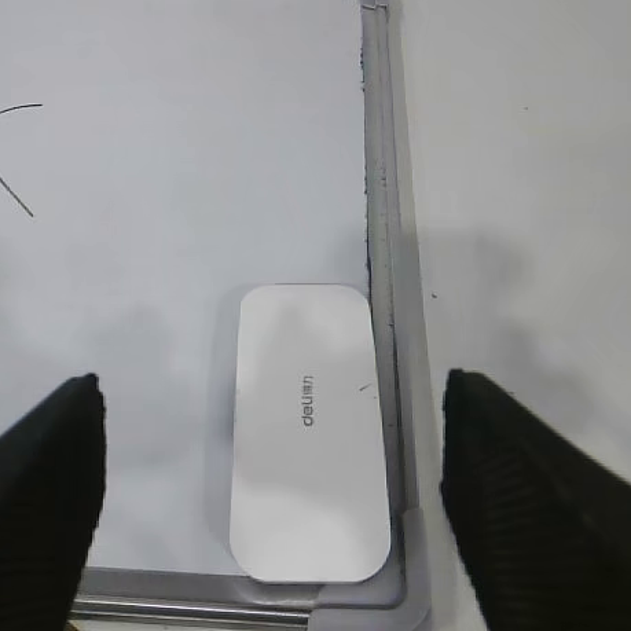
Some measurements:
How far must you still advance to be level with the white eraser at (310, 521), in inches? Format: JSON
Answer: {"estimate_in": 3.7}
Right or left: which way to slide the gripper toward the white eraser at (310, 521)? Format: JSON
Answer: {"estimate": "right"}
